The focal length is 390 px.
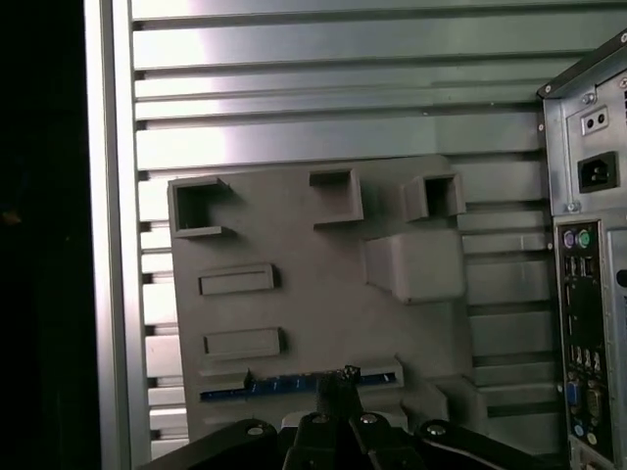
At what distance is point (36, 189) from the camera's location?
3.458ft

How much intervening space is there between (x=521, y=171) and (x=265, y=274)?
215 mm

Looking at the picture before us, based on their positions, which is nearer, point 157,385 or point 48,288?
point 157,385

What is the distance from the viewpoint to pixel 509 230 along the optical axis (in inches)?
11.93

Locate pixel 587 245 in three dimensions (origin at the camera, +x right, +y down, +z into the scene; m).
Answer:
(0.186, 0.003, 0.260)

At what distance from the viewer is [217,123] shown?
11.83 inches

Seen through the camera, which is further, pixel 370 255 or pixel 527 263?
pixel 527 263

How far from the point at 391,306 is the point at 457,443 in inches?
7.63

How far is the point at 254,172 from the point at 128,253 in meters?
0.114

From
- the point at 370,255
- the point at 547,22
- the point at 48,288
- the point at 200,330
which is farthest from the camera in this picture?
the point at 48,288

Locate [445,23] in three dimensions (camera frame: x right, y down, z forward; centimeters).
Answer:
(10.6, -17.3, 30.6)

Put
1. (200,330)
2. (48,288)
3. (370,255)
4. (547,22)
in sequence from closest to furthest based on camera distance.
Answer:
1. (370,255)
2. (200,330)
3. (547,22)
4. (48,288)

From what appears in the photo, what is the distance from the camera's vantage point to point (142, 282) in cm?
29.7

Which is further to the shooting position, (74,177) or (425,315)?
(74,177)

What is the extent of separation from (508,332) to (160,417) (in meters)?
0.276

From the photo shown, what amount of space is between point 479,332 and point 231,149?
0.782ft

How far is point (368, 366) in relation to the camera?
0.898ft

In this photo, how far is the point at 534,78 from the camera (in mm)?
306

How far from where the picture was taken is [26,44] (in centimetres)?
106.9

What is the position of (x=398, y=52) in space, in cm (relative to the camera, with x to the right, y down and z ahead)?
(6.8, -14.8, 30.4)

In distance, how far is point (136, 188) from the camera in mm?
298

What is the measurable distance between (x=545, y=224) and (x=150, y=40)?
342 mm

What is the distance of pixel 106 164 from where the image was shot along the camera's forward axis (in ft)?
0.976
